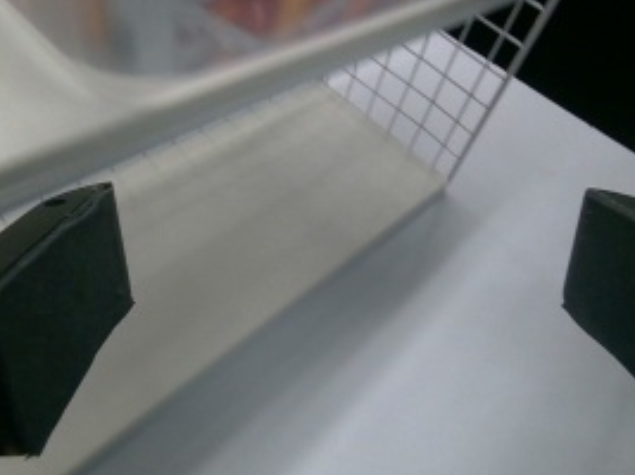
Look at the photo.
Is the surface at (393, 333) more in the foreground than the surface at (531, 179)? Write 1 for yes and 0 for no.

1

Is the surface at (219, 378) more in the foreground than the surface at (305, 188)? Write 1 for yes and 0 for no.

1

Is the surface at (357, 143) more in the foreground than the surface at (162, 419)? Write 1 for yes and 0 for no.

0

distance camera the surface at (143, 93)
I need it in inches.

5.2 inches.

